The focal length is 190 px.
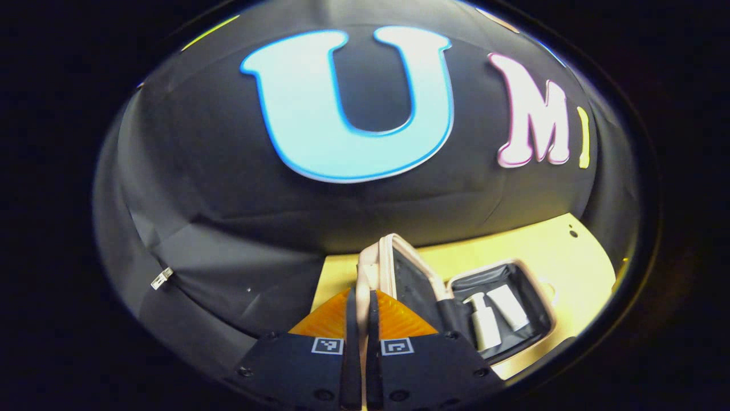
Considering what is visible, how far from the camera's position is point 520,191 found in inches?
14.12

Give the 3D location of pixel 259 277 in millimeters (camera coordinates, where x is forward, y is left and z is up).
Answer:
(448, 328, -231)

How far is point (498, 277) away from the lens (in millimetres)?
360

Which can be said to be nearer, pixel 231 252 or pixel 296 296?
pixel 231 252

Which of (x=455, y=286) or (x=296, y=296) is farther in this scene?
(x=296, y=296)

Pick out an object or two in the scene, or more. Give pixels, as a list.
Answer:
- raised lid (379,262)

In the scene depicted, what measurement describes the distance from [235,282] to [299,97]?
54.4cm

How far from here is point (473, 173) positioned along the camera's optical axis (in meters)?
0.311

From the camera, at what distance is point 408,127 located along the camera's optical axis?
24.1 centimetres

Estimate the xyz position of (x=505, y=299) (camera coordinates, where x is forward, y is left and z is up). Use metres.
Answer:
(0.311, -0.342, -0.255)

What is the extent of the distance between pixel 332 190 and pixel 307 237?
0.186m

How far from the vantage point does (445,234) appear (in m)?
0.479

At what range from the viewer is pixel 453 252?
52.6 centimetres

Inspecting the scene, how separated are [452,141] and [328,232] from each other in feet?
1.097

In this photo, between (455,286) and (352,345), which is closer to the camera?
(352,345)

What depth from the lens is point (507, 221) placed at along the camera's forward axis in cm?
46.0

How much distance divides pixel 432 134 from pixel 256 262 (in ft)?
1.766

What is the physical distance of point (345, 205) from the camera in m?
0.345
